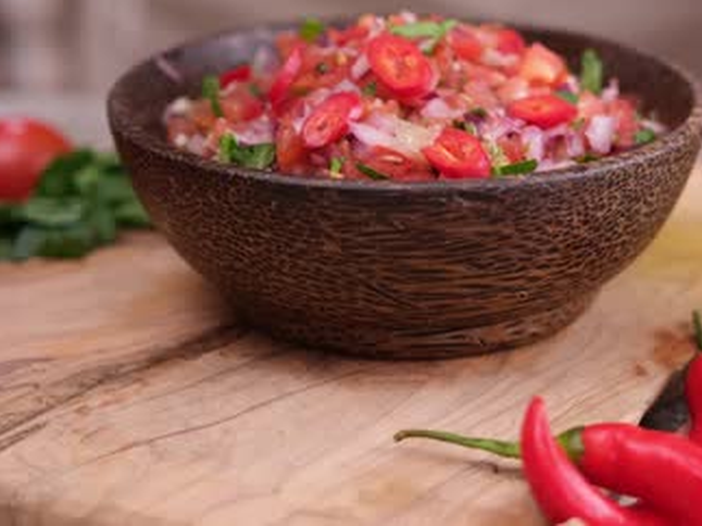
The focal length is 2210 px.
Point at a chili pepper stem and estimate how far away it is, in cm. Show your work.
Position in the image: (496, 444)
Edge pixels: (392, 437), (583, 446)
Apparent size = sqrt((583 - 392)^2 + (446 - 437)^2) = 191 px
True size ≈ 4.4 cm
Distance from the camera = focal length * true size / apparent size = 2210 * 4.4 / 191 = 50.9 cm
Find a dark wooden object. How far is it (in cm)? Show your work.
Position in the image: (405, 229)
Edge pixels: (148, 211), (661, 224)
Apparent size = sqrt((661 - 148)^2 + (224 - 211)^2) = 513 px
True size ≈ 12.7 cm
Distance from the camera = focal length * true size / apparent size = 2210 * 12.7 / 513 = 54.7 cm
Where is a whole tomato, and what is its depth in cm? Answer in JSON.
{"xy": [14, 155], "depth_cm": 69.1}
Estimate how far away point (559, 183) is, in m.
0.534
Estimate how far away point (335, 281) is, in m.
0.544
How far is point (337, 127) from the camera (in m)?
0.559
